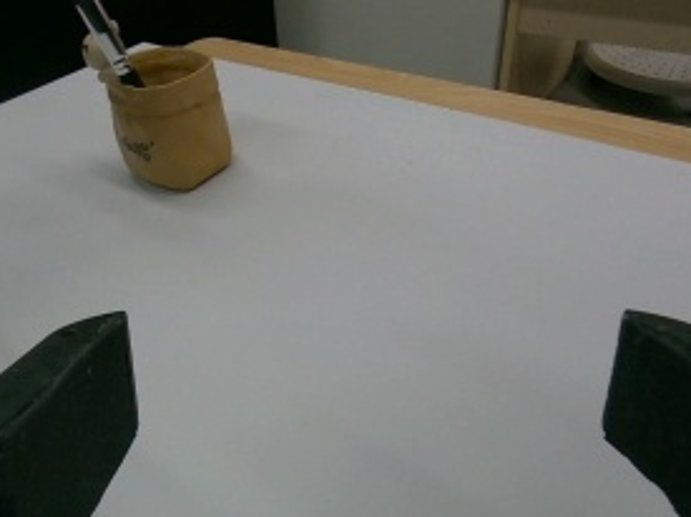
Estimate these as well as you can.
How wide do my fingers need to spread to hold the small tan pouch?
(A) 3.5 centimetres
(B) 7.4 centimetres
B

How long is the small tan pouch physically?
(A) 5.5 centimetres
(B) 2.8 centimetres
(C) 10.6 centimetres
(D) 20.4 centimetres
C

